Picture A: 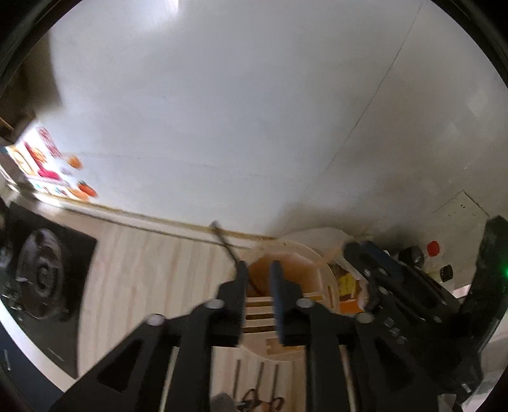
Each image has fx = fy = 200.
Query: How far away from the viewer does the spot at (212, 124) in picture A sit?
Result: around 18.8 centimetres
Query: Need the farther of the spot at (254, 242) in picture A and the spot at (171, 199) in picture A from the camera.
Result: the spot at (254, 242) in picture A
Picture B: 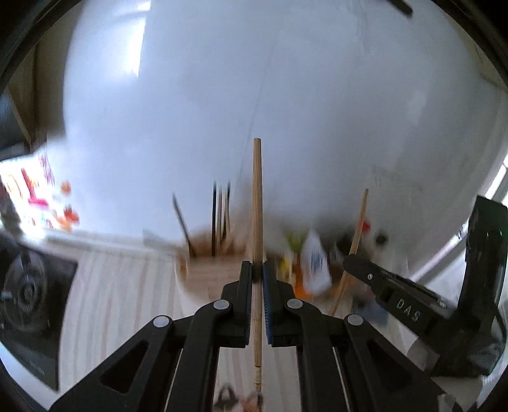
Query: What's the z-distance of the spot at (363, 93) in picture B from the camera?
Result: around 26.0 centimetres
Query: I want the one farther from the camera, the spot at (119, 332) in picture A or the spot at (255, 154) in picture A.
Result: the spot at (119, 332) in picture A
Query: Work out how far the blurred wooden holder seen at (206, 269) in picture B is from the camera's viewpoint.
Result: around 28.8 centimetres
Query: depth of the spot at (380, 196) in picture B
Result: around 45.5 centimetres
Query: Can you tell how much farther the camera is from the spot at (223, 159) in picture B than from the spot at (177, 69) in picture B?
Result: around 12.8 centimetres
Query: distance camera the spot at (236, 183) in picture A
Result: around 27.4 centimetres
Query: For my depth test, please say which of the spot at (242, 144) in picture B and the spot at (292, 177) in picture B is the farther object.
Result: the spot at (292, 177) in picture B
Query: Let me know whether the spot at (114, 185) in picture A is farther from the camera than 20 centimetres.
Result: yes
